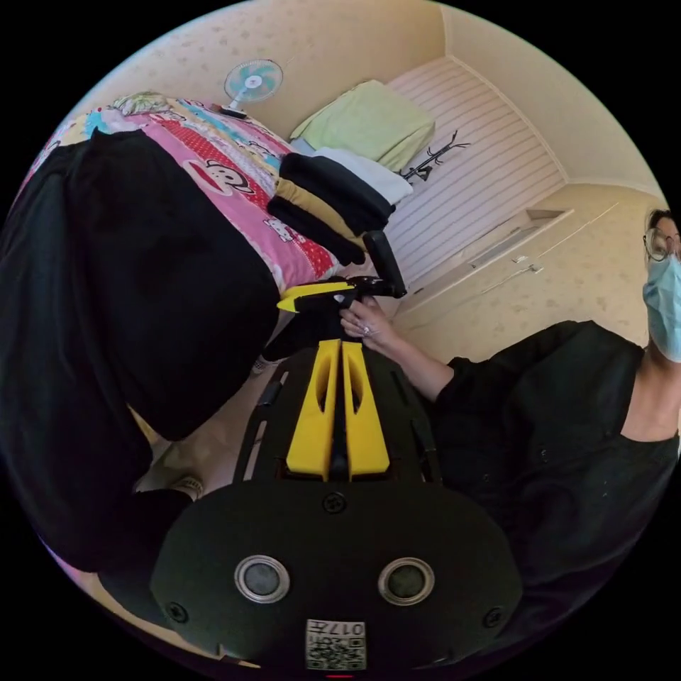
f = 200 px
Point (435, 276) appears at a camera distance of 2.81m.
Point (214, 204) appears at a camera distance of 0.37m.
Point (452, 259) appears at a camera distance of 2.64m.
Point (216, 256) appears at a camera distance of 0.32m.
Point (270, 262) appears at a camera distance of 0.43m.
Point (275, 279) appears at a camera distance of 0.44m.
